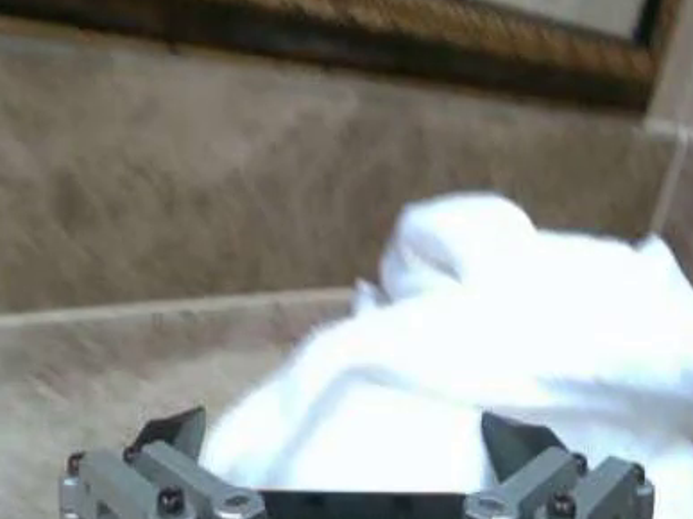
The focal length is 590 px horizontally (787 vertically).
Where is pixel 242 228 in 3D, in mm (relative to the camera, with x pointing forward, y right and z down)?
(358, -65, -15)

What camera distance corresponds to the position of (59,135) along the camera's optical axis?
0.949 ft

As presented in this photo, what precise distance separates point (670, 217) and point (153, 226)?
20.13 inches

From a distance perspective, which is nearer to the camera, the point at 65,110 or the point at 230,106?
the point at 65,110

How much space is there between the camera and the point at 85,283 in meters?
0.316

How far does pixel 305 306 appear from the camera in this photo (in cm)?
38.7

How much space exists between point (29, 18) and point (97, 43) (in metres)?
0.032

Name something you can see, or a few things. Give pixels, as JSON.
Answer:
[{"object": "towel", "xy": [541, 335]}]

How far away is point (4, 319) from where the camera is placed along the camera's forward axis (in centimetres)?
29.8

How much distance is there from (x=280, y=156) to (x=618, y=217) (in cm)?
36.6

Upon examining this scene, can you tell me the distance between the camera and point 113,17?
289 millimetres

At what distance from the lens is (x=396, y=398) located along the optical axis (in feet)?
0.685

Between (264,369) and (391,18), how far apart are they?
0.180 m

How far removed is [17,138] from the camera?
0.279m

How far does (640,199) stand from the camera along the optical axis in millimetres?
581

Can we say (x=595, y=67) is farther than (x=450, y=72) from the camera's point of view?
Yes

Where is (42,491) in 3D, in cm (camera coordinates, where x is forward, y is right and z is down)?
(23.1, -12.3, 7.0)

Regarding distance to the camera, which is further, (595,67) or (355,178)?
(595,67)
